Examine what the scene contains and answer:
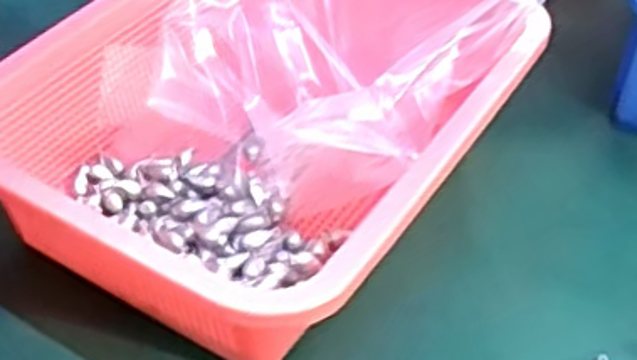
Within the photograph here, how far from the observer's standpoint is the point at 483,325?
1.409 feet

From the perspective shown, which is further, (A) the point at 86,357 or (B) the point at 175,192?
(B) the point at 175,192

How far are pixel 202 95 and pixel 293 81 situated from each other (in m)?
0.048

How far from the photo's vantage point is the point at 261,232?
430 millimetres

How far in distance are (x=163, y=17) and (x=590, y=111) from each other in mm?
252

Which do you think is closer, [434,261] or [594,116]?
[434,261]

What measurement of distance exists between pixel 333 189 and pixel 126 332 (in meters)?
0.116

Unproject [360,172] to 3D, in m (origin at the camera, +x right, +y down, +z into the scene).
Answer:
(0.019, -0.004, 0.430)

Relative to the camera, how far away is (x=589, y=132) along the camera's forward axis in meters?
0.543

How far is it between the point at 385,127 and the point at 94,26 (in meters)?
0.149

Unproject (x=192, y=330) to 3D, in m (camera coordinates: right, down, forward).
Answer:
(-0.050, 0.060, 0.372)

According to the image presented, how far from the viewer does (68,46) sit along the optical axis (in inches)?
17.09

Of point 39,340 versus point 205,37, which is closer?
point 39,340

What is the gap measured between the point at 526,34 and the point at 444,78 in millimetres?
44

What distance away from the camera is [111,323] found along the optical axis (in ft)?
1.296

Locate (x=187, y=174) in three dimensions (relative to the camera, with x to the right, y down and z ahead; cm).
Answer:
(-6.4, -0.3, 45.3)

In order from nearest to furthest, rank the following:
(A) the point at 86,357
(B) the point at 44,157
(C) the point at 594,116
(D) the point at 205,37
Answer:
(A) the point at 86,357
(B) the point at 44,157
(D) the point at 205,37
(C) the point at 594,116

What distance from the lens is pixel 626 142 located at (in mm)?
537

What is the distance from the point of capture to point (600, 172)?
51.7cm

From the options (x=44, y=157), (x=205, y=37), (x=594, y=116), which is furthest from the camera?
(x=594, y=116)

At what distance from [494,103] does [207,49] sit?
0.515ft

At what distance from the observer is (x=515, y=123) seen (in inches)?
21.42

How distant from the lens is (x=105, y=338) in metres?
0.392
